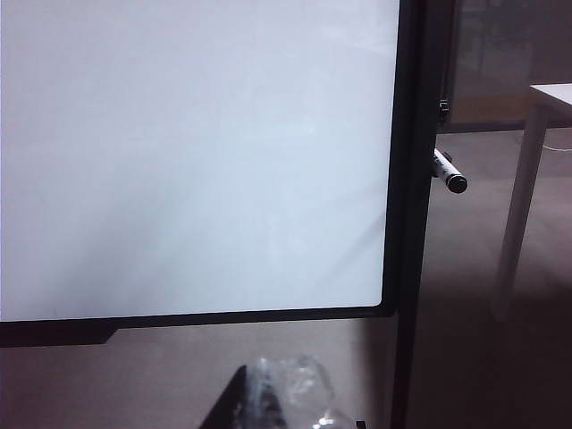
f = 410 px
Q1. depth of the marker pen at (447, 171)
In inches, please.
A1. ~14.0 in.

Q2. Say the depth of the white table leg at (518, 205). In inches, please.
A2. ~46.3 in.

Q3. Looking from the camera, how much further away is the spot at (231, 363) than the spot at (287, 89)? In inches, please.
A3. ~39.1 in.

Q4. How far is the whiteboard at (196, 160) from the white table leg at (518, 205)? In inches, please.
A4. ~42.7 in.

